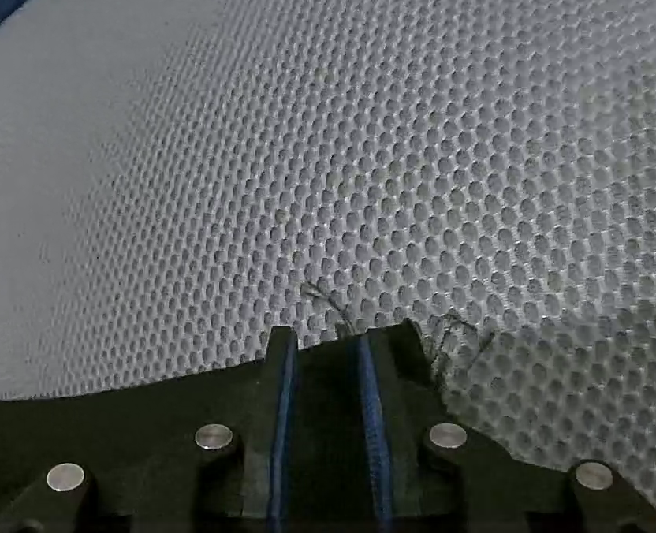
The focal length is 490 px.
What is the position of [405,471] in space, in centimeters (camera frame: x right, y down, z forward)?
(1.3, 3.4, 7.5)

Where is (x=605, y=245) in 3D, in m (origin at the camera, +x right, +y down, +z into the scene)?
(0.069, -0.004, 0.107)

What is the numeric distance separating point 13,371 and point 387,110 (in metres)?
0.206

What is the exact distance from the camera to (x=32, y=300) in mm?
202

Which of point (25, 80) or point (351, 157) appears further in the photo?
point (25, 80)

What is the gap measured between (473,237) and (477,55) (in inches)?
2.33

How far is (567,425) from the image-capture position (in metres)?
0.101

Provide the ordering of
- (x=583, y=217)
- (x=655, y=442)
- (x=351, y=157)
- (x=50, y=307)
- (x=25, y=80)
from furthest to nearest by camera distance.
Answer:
(x=25, y=80), (x=50, y=307), (x=351, y=157), (x=583, y=217), (x=655, y=442)

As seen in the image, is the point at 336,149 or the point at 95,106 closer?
the point at 336,149

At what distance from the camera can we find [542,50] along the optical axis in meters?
0.126

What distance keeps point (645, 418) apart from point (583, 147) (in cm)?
7.2

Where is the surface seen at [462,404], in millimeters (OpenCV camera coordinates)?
(33, 35, 114)

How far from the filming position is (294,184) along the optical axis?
151mm

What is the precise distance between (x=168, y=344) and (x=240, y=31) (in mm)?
128

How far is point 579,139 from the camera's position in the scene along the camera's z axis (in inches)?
4.55

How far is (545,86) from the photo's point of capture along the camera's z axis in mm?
123

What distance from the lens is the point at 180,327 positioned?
15.7 cm

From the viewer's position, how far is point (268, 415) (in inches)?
3.44

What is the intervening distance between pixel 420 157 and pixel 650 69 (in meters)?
0.076

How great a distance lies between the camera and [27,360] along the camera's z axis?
193mm

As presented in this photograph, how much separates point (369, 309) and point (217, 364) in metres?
0.053

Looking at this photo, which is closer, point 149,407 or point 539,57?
point 539,57

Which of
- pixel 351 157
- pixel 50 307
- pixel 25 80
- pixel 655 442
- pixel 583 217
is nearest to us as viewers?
pixel 655 442
